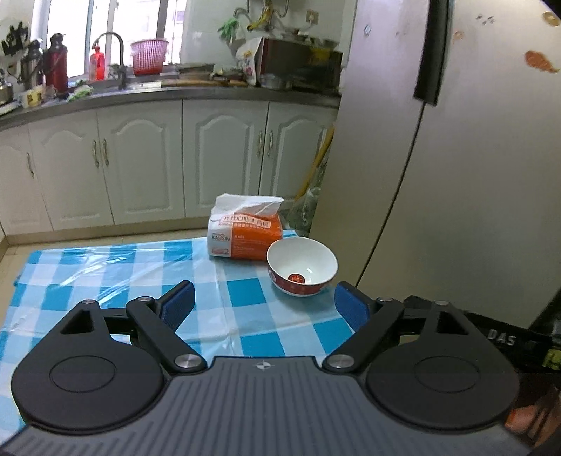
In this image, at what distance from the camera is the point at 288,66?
3.755 feet

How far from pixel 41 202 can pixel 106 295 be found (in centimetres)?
110.3

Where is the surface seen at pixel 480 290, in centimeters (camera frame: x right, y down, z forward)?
(46.4, 14.7, 41.6)

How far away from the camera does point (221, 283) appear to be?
1.346 ft

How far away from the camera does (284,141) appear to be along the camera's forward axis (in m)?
1.250

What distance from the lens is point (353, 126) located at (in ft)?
2.597

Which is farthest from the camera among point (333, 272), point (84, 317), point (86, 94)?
point (86, 94)

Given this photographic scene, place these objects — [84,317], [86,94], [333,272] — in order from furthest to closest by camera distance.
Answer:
[86,94]
[333,272]
[84,317]

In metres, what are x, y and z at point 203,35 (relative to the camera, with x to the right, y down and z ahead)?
(-0.371, -1.095, 1.216)

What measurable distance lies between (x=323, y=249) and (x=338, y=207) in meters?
0.536

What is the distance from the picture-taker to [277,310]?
1.244 ft

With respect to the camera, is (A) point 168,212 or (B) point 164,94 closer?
(B) point 164,94

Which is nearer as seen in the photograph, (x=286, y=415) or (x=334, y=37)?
(x=286, y=415)

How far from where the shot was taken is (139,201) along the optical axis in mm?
1182

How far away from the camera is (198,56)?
128.3 centimetres

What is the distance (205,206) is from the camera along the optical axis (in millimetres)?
1327

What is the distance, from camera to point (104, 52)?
1.095 meters

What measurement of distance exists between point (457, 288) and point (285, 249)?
424 millimetres

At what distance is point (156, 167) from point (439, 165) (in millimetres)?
1103

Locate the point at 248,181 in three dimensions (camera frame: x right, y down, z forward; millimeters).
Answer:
(-93, -214, 1322)

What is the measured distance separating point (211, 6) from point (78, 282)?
61.39 inches

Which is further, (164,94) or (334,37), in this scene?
(334,37)

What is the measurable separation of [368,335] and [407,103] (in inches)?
26.93
